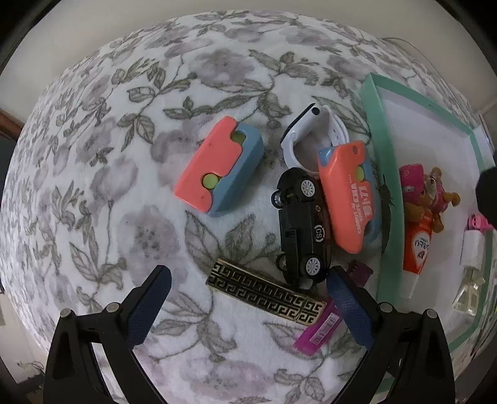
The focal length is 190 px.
How far does the camera sit from the car near [297, 198] (cm)? A rough figure will do. Just the number.
11
Can the hand, opened 6 cm, get around the car near [297, 198]? (Y/N)
Y
How far does the camera sit from the floral blanket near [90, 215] (cm)? A rough figure will do. Just the number.
14
